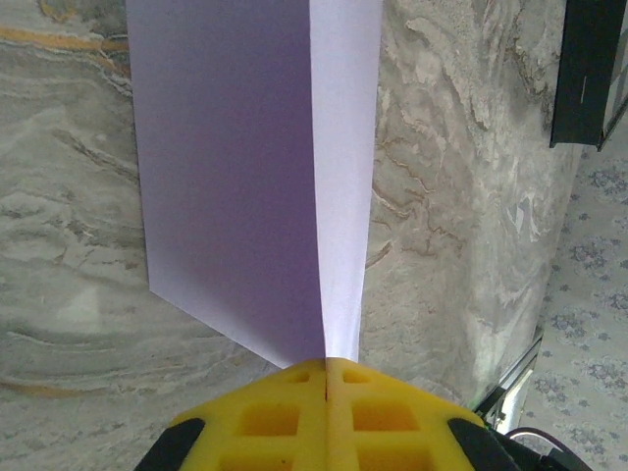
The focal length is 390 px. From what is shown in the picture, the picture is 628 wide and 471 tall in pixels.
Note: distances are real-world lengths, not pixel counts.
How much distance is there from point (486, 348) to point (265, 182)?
0.375 meters

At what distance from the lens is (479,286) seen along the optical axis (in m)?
0.318

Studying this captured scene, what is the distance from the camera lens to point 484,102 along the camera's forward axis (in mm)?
239

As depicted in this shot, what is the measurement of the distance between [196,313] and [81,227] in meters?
0.034

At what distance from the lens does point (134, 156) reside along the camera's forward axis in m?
0.093

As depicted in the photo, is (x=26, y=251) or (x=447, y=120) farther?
(x=447, y=120)

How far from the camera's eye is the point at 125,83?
0.288 feet

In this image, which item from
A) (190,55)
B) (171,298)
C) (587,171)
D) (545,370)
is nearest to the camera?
(190,55)

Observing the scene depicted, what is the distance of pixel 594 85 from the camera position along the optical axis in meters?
0.329

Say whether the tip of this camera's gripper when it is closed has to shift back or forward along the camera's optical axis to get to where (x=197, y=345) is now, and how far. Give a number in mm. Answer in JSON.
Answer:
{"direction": "forward", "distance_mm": 28}

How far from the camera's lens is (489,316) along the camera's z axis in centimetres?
36.3

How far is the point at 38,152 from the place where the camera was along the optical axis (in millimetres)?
79

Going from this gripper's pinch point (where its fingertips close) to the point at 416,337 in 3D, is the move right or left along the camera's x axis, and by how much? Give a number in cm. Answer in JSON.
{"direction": "right", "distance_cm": 6.2}

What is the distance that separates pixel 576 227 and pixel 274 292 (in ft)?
2.113

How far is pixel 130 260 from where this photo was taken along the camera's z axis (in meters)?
0.099

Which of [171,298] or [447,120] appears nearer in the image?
[171,298]

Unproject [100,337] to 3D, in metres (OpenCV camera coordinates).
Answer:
(-0.056, 0.026, 0.097)

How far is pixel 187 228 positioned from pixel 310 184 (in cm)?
3.4

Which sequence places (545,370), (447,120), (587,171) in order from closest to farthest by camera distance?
(447,120)
(587,171)
(545,370)

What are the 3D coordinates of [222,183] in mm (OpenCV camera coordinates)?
(-21, -12, 85)

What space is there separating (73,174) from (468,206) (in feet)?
0.771

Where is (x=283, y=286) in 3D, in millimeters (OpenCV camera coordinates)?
(-8, 11, 87)

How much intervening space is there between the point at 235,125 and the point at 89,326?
0.062m

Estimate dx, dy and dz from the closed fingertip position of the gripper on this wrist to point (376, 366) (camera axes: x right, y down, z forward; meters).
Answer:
(0.031, 0.038, 0.122)

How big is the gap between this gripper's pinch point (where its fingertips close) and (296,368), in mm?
13

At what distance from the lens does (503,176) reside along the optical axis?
299 mm

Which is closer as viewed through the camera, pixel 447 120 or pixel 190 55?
pixel 190 55
